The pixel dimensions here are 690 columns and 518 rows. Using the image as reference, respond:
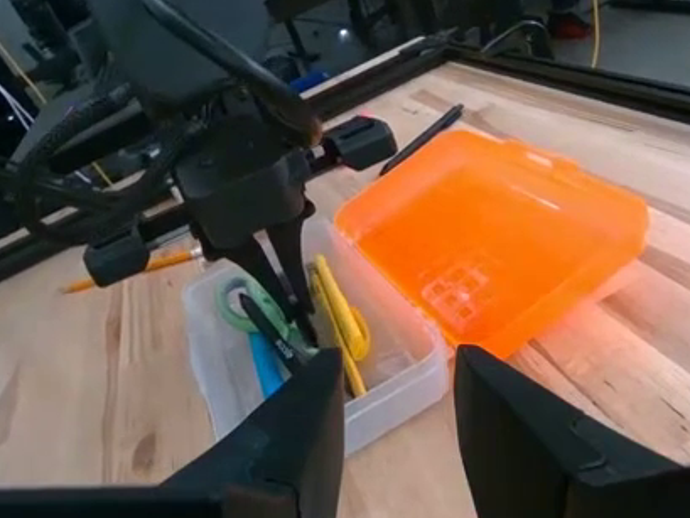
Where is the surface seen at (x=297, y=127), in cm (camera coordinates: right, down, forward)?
(-2.0, -5.7, 23.8)

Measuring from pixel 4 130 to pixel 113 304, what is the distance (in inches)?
131.01

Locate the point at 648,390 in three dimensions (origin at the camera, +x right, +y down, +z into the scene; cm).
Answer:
(14.7, 6.4, 26.1)

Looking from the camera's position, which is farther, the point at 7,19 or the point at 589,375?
the point at 7,19

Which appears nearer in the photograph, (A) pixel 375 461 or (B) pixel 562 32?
(A) pixel 375 461

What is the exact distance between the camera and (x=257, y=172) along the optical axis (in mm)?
243

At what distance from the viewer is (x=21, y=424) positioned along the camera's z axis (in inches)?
16.76

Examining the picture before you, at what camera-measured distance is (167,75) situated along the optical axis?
208mm

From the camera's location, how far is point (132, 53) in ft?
0.66

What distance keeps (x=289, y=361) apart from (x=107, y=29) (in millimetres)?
217

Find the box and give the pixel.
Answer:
(383, 399)

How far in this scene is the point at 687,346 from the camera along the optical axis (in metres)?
0.27

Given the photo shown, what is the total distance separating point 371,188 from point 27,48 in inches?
138.66

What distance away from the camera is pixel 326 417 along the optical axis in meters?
0.07

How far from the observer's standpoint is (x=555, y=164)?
369 mm

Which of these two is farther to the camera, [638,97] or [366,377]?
[638,97]

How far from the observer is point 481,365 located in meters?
0.09

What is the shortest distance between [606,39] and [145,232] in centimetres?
324.0
